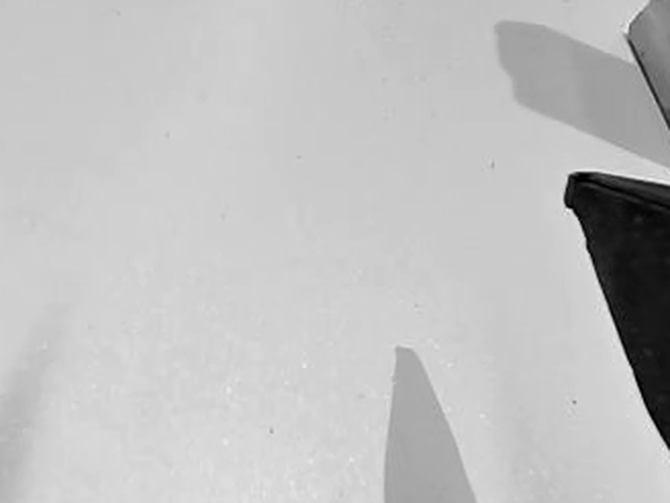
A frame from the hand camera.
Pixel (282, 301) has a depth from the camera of 13.9 centimeters.
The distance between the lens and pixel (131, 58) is 16.7 centimeters.
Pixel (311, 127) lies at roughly 16.7 centimeters from the camera.
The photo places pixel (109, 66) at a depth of 16.4 centimeters.
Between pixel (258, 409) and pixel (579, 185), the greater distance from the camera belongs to pixel (258, 409).
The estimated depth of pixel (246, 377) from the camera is 12.8 centimeters.
